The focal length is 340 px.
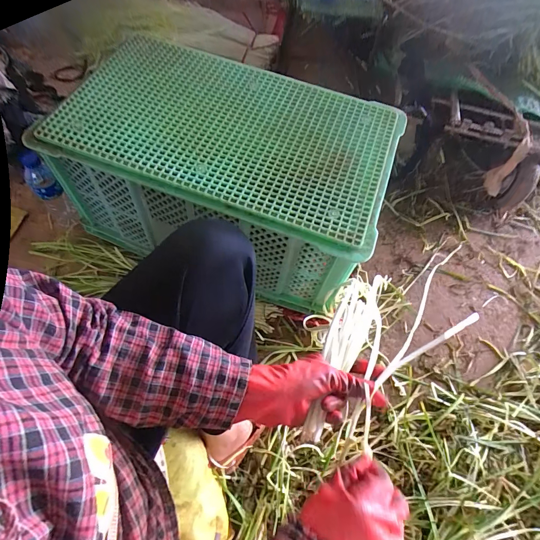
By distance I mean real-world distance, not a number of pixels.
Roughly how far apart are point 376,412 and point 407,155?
2.265ft

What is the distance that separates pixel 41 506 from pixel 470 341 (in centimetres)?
85.6

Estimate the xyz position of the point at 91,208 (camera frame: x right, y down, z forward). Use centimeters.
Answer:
(-39.2, -13.6, 74.0)

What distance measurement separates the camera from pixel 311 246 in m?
0.56

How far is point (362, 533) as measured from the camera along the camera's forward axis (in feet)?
0.97

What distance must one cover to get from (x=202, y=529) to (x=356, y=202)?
22.21 inches

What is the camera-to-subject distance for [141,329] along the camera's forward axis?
0.36 m

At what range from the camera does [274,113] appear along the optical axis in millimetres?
658

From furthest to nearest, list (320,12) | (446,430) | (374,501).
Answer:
(320,12)
(446,430)
(374,501)

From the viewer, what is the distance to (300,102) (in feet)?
2.21

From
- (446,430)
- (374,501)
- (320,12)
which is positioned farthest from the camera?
(320,12)

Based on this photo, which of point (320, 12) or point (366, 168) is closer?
point (366, 168)

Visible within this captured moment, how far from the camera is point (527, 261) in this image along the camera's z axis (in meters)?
0.91

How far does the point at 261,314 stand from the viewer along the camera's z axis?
30.50 inches

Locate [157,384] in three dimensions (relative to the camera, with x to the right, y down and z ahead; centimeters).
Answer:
(-11.3, 11.5, 33.8)

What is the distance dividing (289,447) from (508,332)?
59.4 cm

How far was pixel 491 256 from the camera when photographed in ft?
2.99

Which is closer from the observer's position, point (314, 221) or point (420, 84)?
point (314, 221)

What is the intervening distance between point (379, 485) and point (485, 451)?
0.48m

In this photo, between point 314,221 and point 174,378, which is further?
point 314,221

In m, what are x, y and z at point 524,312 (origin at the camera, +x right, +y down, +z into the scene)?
(0.635, 0.106, 0.843)

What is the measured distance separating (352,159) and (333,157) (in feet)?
0.12

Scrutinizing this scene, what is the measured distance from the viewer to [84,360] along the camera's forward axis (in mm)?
324
